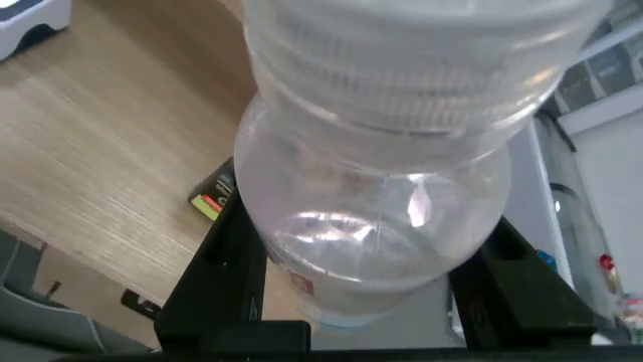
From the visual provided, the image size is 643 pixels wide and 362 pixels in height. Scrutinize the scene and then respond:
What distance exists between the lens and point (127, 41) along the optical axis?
0.45m

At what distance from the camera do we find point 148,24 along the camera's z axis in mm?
483

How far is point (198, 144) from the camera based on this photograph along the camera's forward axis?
47.8cm

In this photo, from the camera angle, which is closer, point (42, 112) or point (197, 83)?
point (42, 112)

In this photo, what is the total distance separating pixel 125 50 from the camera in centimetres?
44.8

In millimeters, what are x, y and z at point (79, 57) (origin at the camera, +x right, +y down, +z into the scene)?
(-302, -152, 407)

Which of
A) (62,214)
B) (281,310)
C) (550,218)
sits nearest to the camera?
(62,214)

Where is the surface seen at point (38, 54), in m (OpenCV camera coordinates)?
(-0.328, -0.145, 0.378)

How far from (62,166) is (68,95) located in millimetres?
90

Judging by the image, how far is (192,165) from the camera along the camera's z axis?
462mm

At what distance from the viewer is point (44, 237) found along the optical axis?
1.095 ft

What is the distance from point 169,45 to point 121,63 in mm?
83

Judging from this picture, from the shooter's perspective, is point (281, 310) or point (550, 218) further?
point (550, 218)

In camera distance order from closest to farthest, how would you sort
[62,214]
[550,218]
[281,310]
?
1. [62,214]
2. [281,310]
3. [550,218]

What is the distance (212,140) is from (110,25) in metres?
0.20

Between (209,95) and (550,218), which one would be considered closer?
(209,95)

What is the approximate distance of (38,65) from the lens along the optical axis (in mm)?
375

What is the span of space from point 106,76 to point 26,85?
0.08 metres

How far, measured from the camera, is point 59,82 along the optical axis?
0.38 meters

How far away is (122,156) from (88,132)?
0.144 feet

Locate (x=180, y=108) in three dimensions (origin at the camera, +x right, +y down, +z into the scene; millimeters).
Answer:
(-205, -104, 475)

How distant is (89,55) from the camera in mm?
415

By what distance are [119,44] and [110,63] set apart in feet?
0.12
